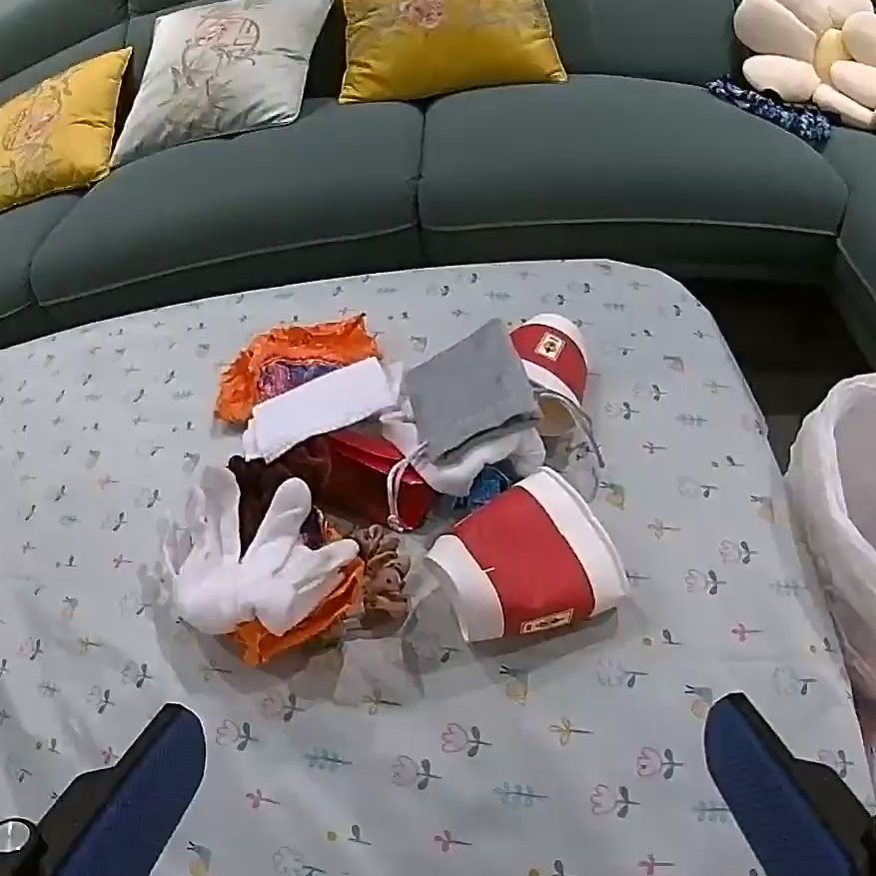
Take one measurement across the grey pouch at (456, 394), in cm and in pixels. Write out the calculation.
True size: about 7.5 cm
Edges: (409, 413), (523, 369)
Size in the image = sqrt((523 - 409)^2 + (413 - 369)^2) = 122 px
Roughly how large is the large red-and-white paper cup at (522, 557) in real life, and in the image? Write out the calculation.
True size: about 7.4 cm
Edges: (494, 499), (558, 628)
Size in the image = sqrt((558 - 494)^2 + (628 - 499)^2) = 144 px
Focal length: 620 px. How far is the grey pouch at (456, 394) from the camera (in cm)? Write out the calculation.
Distance = focal length * true size / size in the image = 620 * 7.5 / 122 = 38.1 cm
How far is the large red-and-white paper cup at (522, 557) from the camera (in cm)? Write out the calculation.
Distance = focal length * true size / size in the image = 620 * 7.4 / 144 = 31.9 cm
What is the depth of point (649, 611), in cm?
32.3
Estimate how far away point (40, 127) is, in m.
0.917
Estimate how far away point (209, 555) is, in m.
0.322
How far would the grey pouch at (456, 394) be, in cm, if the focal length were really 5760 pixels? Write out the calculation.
Distance = focal length * true size / size in the image = 5760 * 7.5 / 122 = 354.1 cm
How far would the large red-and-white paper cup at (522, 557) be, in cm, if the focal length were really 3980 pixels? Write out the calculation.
Distance = focal length * true size / size in the image = 3980 * 7.4 / 144 = 204.5 cm
